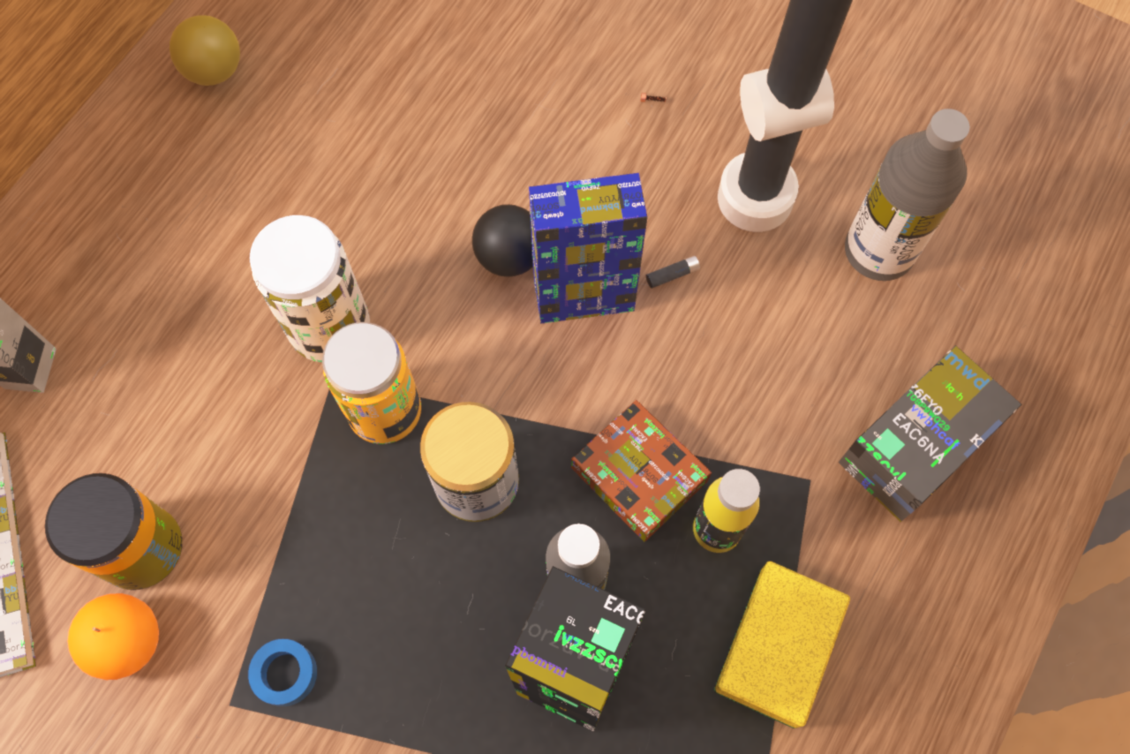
- From the camera, how far is the can located at [470, 461]?
- 88.8 cm
- What's the distance from my viewpoint to the box located at [640, 470]?
- 96.8 cm
- What's the straight distance from the sponge located at [782, 645] over to the jar located at [306, 282]?
- 48.1 cm
- Is the spot at [242, 460] nearer than 200 cm to the camera or not? Return a boolean.
- True
- I need to know: is the sponge located at [782, 645] over 200 cm from the camera? Return a boolean.
- False
- distance from camera to the jar located at [306, 282]?
- 90.2 cm
